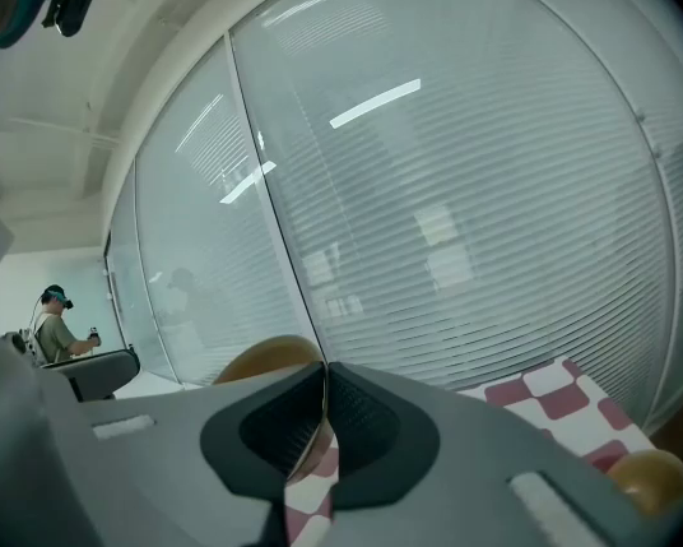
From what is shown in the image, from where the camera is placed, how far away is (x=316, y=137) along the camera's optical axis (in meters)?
0.40

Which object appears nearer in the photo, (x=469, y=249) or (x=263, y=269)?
(x=469, y=249)

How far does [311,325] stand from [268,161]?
43.8 centimetres

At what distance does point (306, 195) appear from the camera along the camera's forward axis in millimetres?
425

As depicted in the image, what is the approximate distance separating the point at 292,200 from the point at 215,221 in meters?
0.29

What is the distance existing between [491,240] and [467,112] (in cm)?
26.4

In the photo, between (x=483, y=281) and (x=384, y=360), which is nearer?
(x=483, y=281)

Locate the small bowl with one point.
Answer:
(651, 481)

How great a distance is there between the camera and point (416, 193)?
1.144ft

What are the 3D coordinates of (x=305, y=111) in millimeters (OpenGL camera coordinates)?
(-87, 406, -393)

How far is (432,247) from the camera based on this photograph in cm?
35.3

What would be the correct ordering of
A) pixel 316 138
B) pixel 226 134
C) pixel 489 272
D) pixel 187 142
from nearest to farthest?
pixel 489 272
pixel 316 138
pixel 226 134
pixel 187 142

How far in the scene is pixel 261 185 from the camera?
1.479 feet

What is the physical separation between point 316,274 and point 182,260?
589mm

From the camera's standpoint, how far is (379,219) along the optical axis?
14.96 inches

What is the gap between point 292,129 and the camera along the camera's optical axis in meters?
0.41

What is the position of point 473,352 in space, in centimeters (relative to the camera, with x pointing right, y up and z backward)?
(27.7, -16.5, -34.7)

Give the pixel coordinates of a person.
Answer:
(54,325)

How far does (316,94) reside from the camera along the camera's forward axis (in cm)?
37.6
